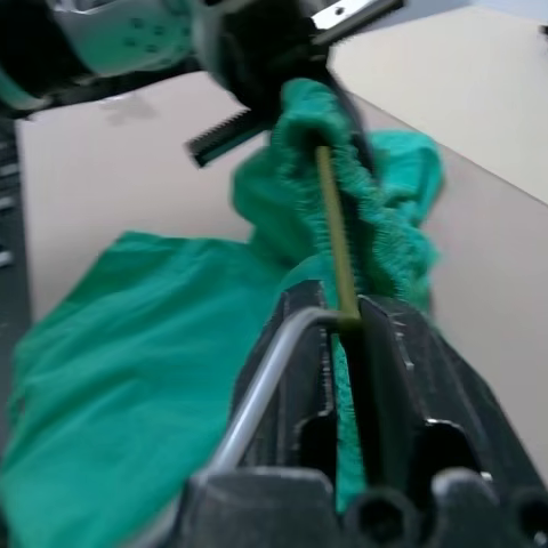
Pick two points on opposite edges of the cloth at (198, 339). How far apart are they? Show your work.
Actual size ~ 39.7 cm
Opposite edges: (7, 515), (422, 135)
Size in pixels = sqrt((422 - 7)**2 + (515 - 135)**2) = 563 px
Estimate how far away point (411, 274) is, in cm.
15.6
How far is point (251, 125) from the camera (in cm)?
22.7
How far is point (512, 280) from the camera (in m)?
0.302
